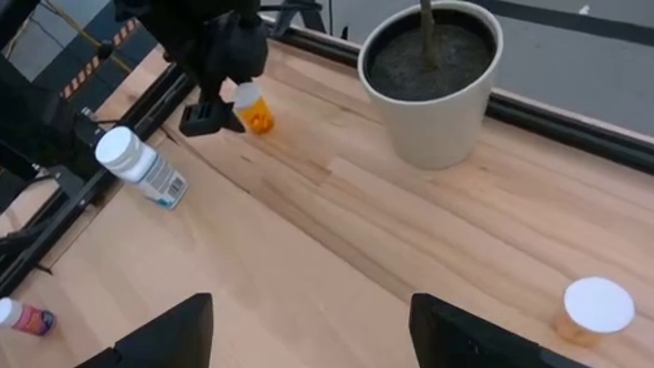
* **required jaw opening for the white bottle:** 3.7 cm
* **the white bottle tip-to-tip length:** 9.0 cm
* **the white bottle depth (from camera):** 37.6 cm
